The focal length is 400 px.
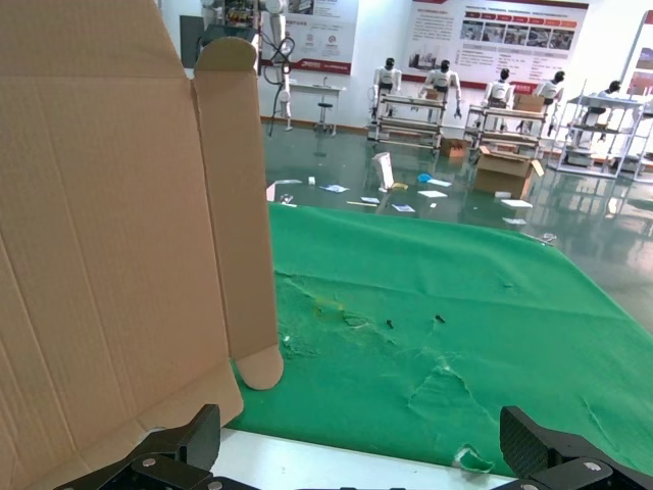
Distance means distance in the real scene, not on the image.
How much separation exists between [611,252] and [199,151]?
398.7cm

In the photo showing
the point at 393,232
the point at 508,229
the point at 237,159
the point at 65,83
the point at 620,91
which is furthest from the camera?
the point at 620,91

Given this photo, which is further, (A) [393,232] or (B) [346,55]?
(B) [346,55]

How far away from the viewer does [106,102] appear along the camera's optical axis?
0.731 feet

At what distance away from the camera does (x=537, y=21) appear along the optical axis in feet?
18.335

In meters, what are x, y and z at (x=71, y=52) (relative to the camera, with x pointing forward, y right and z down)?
(0.207, -0.134, -0.102)

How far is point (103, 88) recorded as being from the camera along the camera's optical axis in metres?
0.221

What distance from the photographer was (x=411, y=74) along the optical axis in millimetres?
6179

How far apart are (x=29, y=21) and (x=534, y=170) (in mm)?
5082

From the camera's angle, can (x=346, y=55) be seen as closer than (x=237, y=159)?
No

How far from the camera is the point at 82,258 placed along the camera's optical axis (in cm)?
22.8

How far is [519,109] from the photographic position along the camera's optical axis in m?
6.003

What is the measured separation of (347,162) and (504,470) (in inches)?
195.47

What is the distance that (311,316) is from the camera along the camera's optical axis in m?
0.475

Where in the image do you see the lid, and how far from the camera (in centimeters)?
(111, 236), 23.8 centimeters

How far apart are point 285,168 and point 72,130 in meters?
4.399

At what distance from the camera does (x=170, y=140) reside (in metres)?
0.254

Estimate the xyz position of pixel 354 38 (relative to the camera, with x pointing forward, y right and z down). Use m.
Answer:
(6.175, 0.402, -3.249)
